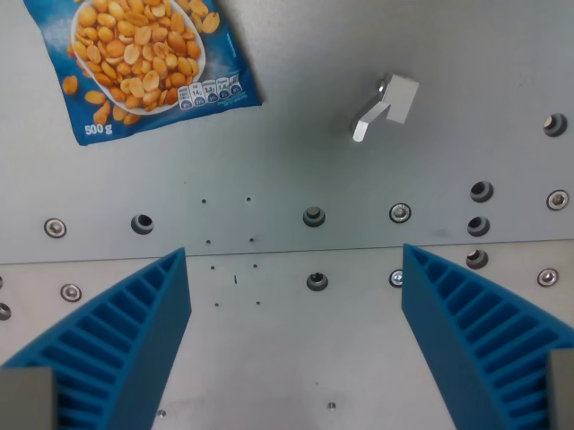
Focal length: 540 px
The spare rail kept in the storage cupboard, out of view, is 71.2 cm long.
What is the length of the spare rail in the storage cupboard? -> 71.2 cm
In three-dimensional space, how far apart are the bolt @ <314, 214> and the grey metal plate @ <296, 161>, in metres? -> ~0.049m
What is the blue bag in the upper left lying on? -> The blue bag is lying on the grey surface.
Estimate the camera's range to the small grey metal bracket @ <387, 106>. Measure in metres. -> ~0.397m
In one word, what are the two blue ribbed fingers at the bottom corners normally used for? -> Gripping
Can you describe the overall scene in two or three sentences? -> A blue bag with a picture of peanuts and a small light grey metal-looking piece lie on a grey surface dotted with holes and round fittings. A seam runs across the surface from left to right. Two blue ribbed gripper fingers reach in from the lower left and lower right corners.
